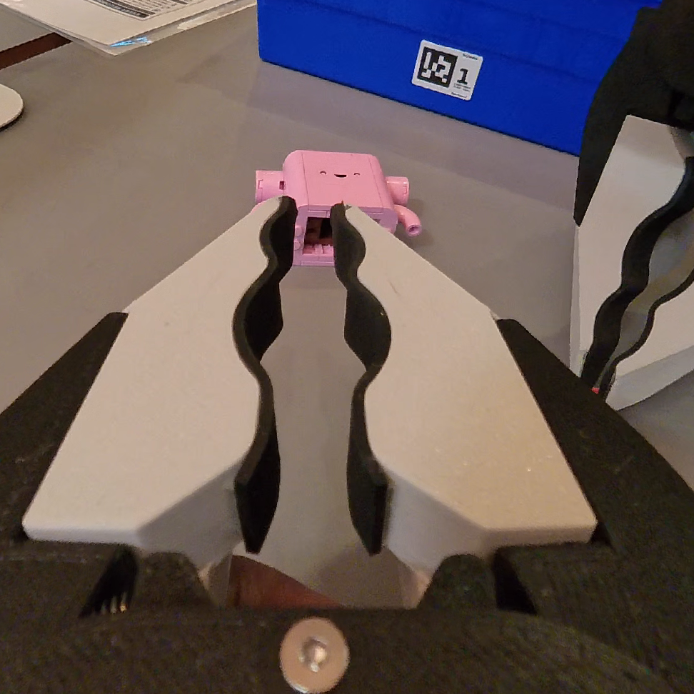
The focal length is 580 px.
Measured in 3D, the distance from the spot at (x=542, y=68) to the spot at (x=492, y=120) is 47 mm.
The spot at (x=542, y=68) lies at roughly 324 mm from the camera.
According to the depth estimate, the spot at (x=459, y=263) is 280 mm from the camera.
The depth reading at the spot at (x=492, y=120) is 362 mm.
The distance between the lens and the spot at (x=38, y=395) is 81 mm.
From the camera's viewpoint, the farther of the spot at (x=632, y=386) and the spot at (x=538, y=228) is the spot at (x=538, y=228).
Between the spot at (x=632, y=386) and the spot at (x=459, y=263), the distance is 103 mm.
